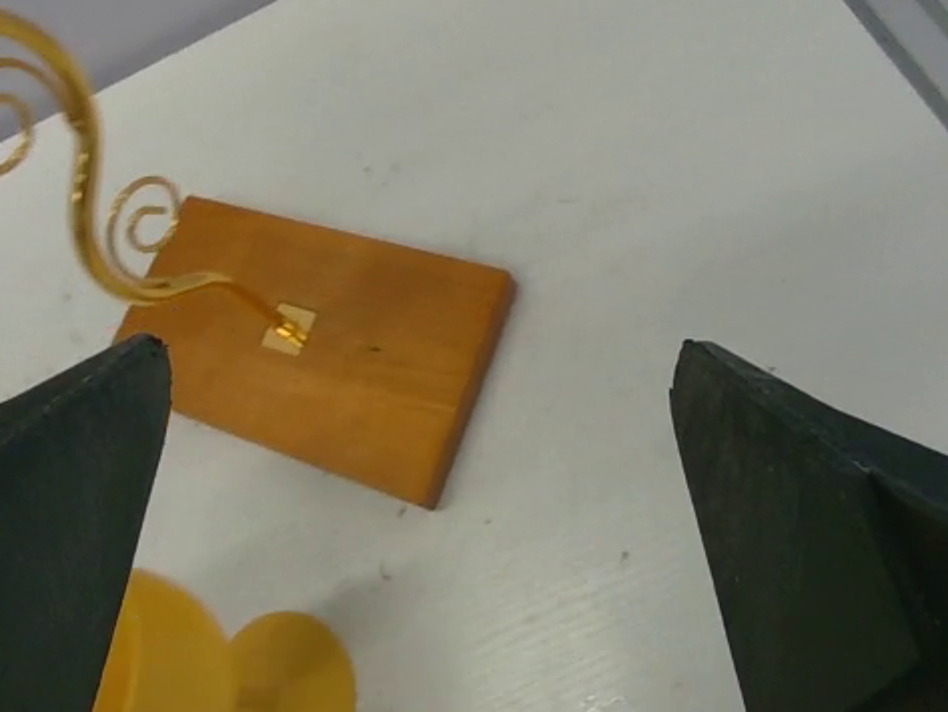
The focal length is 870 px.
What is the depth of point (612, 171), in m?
0.46
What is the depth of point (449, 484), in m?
0.41
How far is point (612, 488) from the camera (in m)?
0.39
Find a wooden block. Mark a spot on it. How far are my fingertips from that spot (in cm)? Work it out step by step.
Where the fingertips would meet: at (419, 352), depth ≈ 14.9 cm
Wooden block: at (357, 406), depth ≈ 42.5 cm
Ahead = object depth - fingertip depth = 42.5 - 14.9 = 27.6 cm
Right of the fingertips ≈ -3.5 cm
Down from the fingertips ≈ 6.0 cm
Total distance = sqrt(ahead^2 + right^2 + down^2) = sqrt(27.6^2 + (-3.5)^2 + 6.0^2) = 28.5 cm
